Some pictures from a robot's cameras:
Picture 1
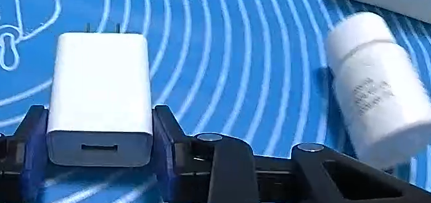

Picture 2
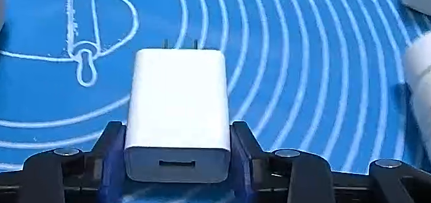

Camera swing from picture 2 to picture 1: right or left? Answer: right
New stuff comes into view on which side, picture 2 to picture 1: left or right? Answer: right
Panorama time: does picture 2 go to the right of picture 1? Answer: no
